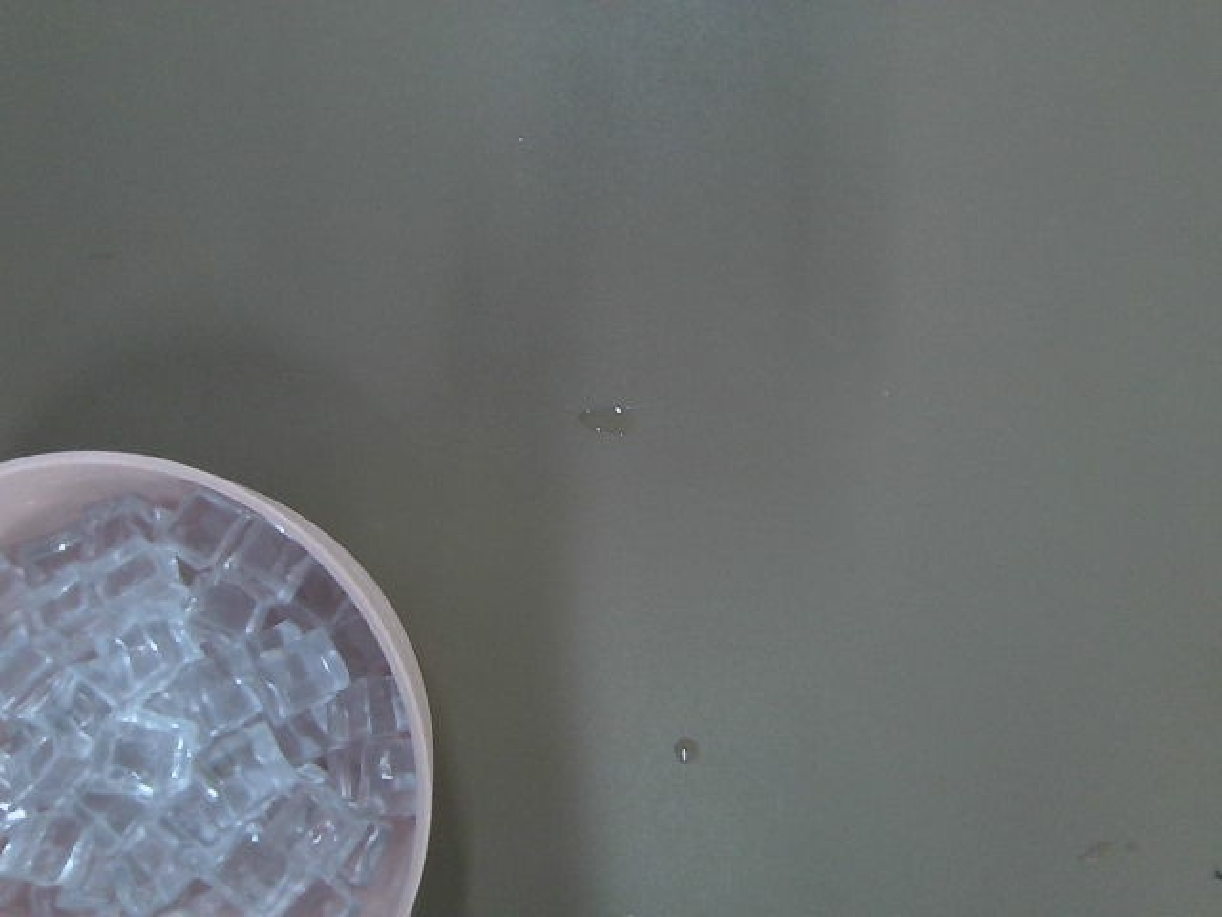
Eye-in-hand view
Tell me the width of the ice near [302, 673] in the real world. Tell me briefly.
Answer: Something like 1.0 inches.
